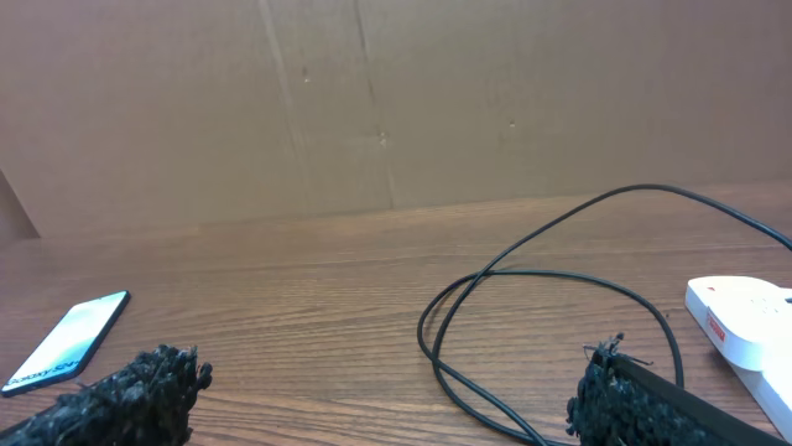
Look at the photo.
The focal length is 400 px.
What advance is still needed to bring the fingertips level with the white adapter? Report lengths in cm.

16.2

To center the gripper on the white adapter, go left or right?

right

